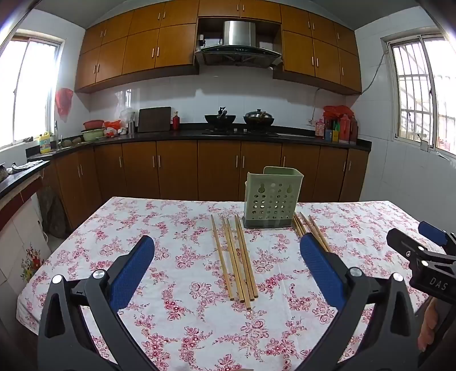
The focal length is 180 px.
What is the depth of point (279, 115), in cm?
193.9
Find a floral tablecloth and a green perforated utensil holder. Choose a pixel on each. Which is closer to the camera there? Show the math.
Floral tablecloth: at (182, 328), depth ≈ 17.6 cm
Green perforated utensil holder: at (269, 198), depth ≈ 40.1 cm
Depths: 17.6 < 40.1
Closer to the camera: floral tablecloth
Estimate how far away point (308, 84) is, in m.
1.794
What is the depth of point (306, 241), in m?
0.102
